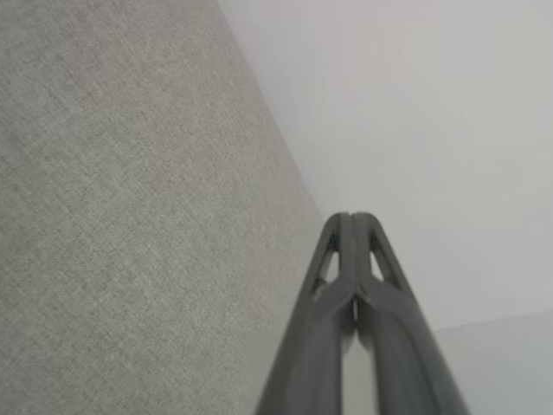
Depth-wise, how much farther is point (x=182, y=203) than point (x=138, y=370) (cm)? No need to be exact.
Answer: 5 cm farther.
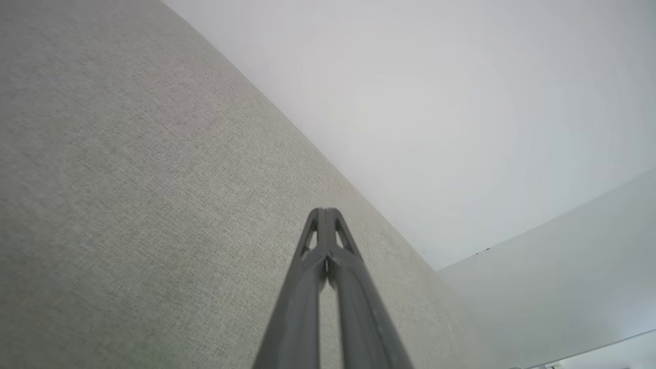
Depth-wise, how much farther is point (x=402, y=139) than point (x=424, y=288) (cm)? No need to be exact.
Answer: 18 cm farther.
